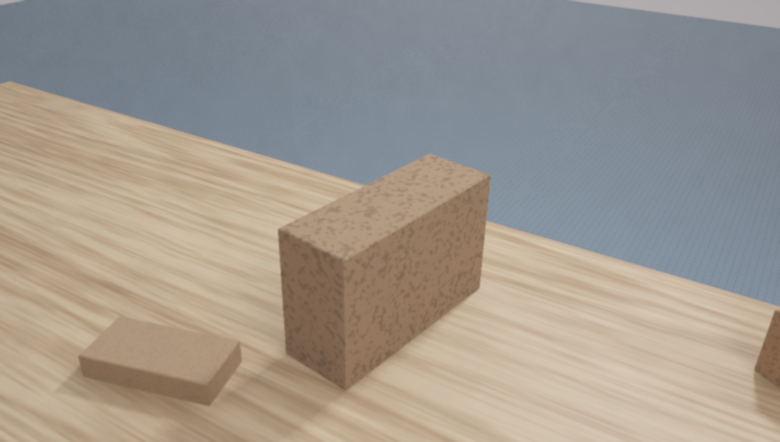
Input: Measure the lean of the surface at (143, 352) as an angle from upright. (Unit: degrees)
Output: 90
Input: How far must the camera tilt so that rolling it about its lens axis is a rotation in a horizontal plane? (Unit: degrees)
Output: 61
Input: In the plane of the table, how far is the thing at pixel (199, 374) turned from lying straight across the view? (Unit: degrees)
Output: 16
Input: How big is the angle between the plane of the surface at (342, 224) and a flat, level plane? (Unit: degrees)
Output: 0
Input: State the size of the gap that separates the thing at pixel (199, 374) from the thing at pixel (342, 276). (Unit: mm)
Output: 28
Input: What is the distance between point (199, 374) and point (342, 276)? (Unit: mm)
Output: 108
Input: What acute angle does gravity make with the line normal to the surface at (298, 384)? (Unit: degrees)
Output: 0
